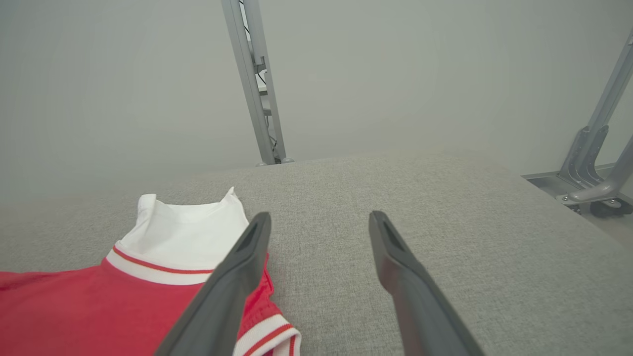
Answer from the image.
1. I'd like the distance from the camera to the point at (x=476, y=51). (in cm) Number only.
57.5
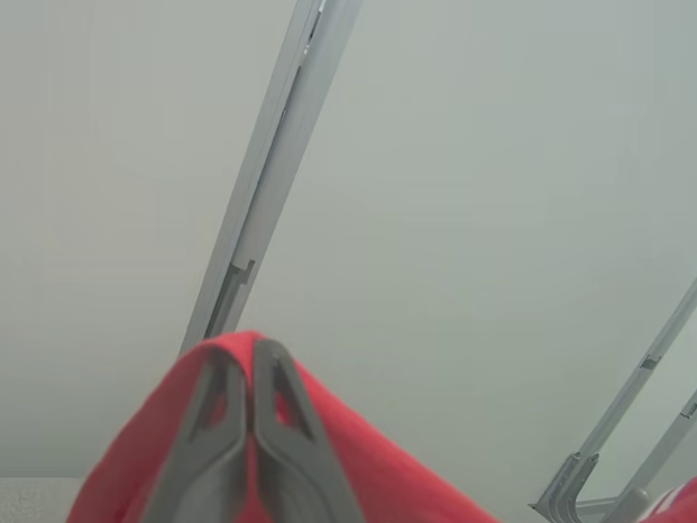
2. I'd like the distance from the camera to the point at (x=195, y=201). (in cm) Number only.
61.9
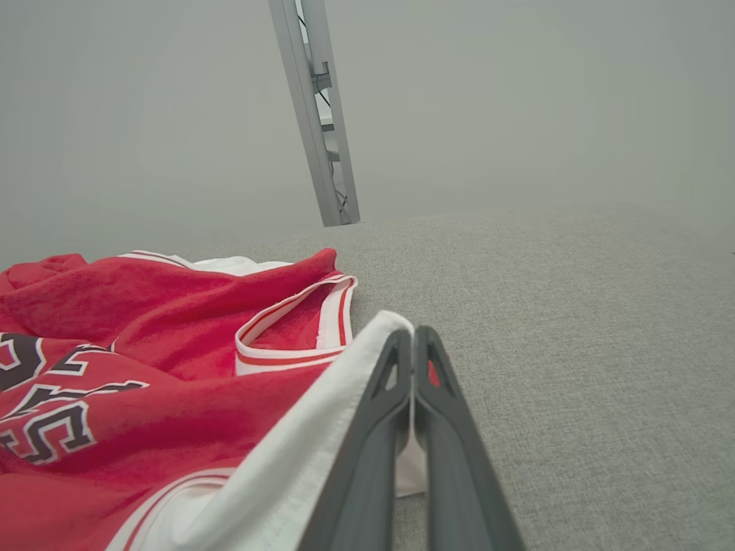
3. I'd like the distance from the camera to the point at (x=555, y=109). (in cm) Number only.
60.7
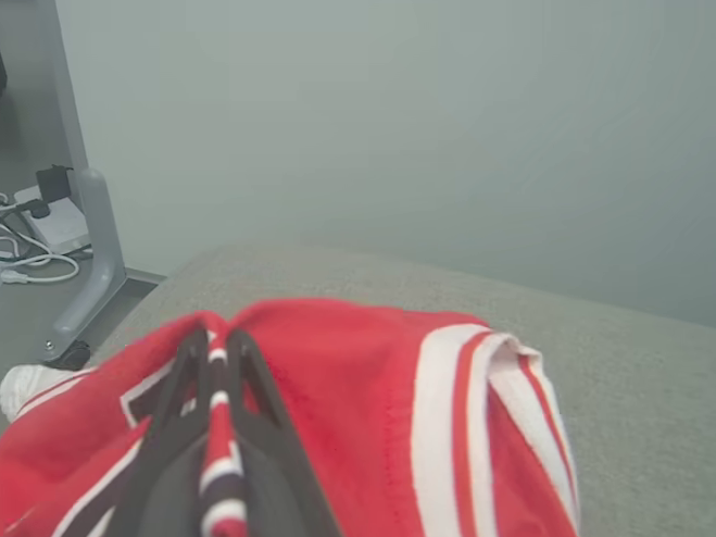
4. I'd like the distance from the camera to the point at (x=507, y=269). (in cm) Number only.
64.3
